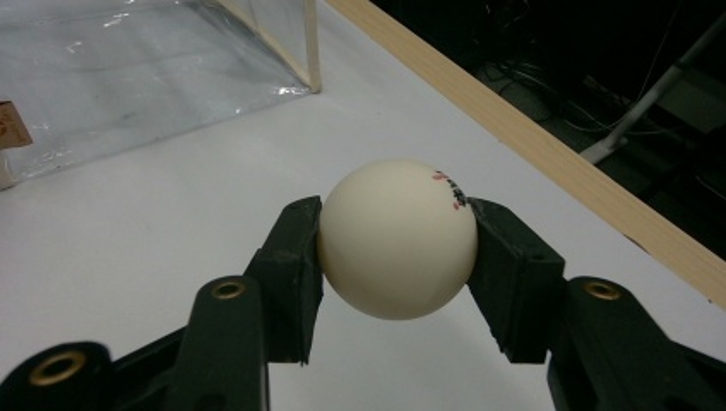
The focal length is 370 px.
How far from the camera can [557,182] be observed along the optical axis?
36.2cm

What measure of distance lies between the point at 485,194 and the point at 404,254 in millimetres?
249

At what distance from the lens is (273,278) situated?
7.1 cm

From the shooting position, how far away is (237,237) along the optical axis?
0.800ft

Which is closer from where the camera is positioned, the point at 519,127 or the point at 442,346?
the point at 442,346

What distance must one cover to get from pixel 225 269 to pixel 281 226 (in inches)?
6.34

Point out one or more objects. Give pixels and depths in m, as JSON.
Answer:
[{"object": "white ball", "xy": [396, 237], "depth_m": 0.078}]

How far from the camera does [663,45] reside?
135.2 cm

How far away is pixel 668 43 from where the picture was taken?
1332 millimetres

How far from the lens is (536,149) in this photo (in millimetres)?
390

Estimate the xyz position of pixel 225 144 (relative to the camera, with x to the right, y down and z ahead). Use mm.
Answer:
(-108, -48, 294)

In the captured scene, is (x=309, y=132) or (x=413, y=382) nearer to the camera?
(x=413, y=382)

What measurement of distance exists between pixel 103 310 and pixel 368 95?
0.916 ft

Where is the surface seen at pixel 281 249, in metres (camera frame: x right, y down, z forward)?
(-0.016, 0.009, 0.074)

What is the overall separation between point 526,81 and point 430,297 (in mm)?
1853

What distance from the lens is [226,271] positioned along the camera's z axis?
0.23 metres

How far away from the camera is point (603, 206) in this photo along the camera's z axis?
0.35m

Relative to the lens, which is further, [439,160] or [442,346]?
[439,160]
